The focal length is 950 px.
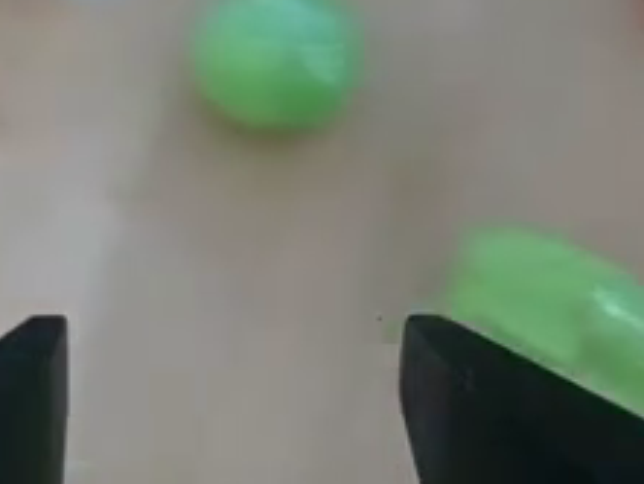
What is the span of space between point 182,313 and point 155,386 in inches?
0.93

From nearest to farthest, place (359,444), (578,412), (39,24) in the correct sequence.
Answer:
(578,412)
(359,444)
(39,24)

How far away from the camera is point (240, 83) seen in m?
0.277

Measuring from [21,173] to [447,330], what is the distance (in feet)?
0.725

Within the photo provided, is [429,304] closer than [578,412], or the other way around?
[578,412]

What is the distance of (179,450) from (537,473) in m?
0.210

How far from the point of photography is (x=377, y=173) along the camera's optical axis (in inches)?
12.24

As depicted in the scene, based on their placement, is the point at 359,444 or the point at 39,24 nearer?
the point at 359,444

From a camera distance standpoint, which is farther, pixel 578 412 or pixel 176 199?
pixel 176 199

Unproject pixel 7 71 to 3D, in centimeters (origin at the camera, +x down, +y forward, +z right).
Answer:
(-5.7, 30.3, -10.6)

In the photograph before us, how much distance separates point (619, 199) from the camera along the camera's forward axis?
0.320 meters

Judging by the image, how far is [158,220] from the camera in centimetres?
29.6

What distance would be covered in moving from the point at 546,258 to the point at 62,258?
0.464 feet

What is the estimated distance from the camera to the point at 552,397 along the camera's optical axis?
3.43 inches

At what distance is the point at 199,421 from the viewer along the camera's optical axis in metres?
0.281

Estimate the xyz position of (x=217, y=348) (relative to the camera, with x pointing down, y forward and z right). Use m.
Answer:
(0.032, 0.287, -0.033)

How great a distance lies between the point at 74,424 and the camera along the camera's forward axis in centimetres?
27.5

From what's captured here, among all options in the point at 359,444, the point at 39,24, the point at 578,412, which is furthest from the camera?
the point at 39,24

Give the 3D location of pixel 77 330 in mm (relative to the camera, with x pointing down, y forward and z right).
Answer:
(27, 283, -75)

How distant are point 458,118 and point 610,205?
0.178 feet

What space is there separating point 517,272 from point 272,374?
0.254 feet

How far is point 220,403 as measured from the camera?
283 millimetres

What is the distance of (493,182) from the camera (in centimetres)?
31.6
